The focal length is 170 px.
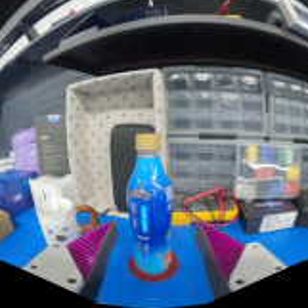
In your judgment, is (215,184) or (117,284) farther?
(215,184)

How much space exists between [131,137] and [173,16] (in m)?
0.281

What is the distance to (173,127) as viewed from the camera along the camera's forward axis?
42.3 centimetres

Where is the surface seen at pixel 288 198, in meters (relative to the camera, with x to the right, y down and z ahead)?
(0.348, 0.111, 0.314)

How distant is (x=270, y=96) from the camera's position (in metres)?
0.339

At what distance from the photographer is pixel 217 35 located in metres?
0.280

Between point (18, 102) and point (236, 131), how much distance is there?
1.294 metres

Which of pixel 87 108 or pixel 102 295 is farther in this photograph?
pixel 87 108

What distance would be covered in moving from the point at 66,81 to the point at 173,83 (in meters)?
0.592

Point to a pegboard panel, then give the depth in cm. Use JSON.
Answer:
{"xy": [49, 100], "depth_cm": 74.2}

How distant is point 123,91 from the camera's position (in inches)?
16.71

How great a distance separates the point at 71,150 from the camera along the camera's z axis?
16.13 inches

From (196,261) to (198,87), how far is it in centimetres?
39.0

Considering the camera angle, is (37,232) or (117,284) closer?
(117,284)

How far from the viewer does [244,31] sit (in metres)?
0.231

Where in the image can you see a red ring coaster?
[154, 278]

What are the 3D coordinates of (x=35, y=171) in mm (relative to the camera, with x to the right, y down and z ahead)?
(-424, 59, 484)

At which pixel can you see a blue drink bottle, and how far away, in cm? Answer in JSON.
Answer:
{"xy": [150, 202], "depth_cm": 18.9}

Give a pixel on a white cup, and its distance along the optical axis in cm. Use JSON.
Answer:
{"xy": [58, 219], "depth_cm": 23.6}

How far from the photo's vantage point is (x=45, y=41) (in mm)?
499

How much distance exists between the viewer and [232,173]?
0.409 m
